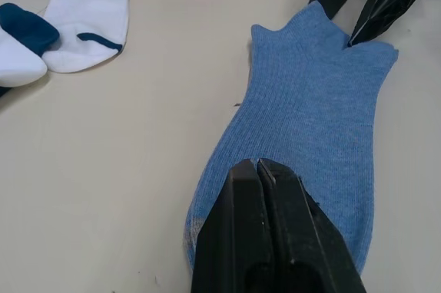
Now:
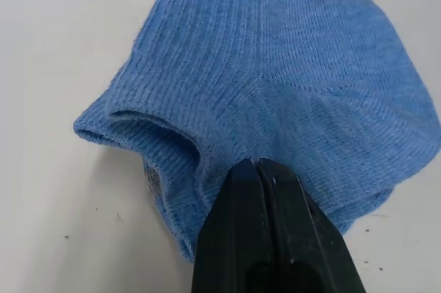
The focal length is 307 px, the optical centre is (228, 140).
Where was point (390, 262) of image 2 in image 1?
out of view
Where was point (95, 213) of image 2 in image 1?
[138, 276]
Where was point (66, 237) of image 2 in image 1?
[113, 292]
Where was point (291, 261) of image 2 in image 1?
on the gripper
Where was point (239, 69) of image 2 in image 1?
hidden
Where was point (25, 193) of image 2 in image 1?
[87, 253]
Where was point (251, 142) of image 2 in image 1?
hidden
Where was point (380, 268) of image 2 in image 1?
out of view
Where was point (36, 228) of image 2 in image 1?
[92, 284]
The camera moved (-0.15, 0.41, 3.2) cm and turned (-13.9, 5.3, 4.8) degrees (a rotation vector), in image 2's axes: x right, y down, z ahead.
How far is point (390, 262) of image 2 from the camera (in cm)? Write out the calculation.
In image 1: out of view, so can't triangulate
Depth by eye ≈ 9.6 cm
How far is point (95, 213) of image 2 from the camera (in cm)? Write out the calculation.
In image 1: (138, 276)
Lens distortion: small
With the camera's turn undone = (138, 276) rotated by (13.9, -5.3, -4.8) degrees = (123, 204)
Shift in x = 123 - 95 = 28 px
Pixels from centre = 123 - 228 = -105 px
Depth = (focal length · move right - pixels from centre · move ahead) / shift = (307 · (-0.15) - (-105) · 3.2) / 28 = (-46.05 - (-336)) / 28 = 289.95 / 28 = 10.4 cm
